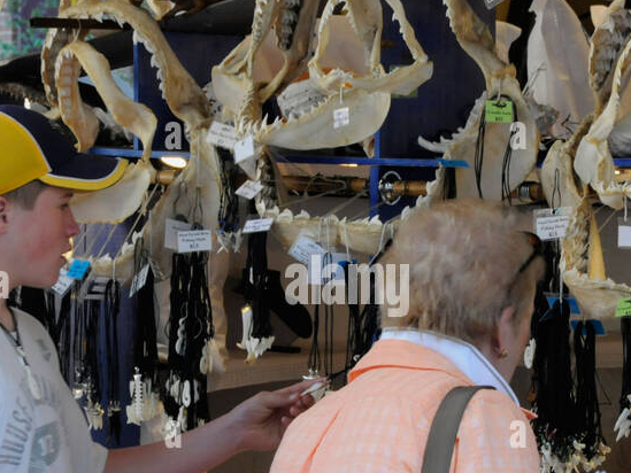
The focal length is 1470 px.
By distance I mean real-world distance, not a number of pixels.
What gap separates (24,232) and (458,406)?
0.89 m

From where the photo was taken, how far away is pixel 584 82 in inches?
176

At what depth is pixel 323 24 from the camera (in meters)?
3.82

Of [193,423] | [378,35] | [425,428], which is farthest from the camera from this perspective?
[193,423]

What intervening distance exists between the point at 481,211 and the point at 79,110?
2.71m

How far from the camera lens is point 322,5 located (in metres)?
4.17

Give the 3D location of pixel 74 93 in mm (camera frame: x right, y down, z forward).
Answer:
(-760, -449, 4709)

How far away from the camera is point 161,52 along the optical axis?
440 cm

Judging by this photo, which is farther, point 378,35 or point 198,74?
point 198,74

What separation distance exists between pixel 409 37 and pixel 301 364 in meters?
3.23

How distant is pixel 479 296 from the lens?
2.22 metres

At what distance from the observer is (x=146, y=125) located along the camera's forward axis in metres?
4.50

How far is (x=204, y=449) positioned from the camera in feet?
9.44

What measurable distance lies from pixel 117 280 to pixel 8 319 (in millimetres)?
2265

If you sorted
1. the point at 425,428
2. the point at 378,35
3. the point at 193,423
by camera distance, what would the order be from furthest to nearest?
1. the point at 193,423
2. the point at 378,35
3. the point at 425,428

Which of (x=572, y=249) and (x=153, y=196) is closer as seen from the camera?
(x=572, y=249)

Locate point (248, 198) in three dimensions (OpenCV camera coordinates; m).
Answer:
(-0.19, -0.11, 4.23)

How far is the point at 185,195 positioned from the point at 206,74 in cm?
47

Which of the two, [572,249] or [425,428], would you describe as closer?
[425,428]

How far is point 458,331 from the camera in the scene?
87.7 inches

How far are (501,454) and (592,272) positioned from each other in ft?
6.90

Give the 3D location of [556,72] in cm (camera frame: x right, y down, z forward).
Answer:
(72, -49, 443)

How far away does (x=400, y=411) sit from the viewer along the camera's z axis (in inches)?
83.6
